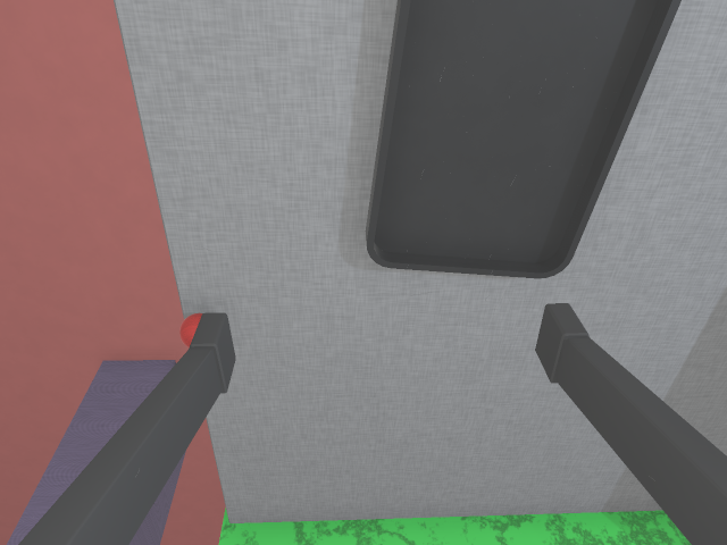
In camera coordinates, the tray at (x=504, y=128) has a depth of 17.6in.
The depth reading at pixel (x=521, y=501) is 31.6in.
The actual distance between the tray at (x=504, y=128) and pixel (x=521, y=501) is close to 24.5in.
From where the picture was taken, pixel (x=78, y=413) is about 54.9in away.
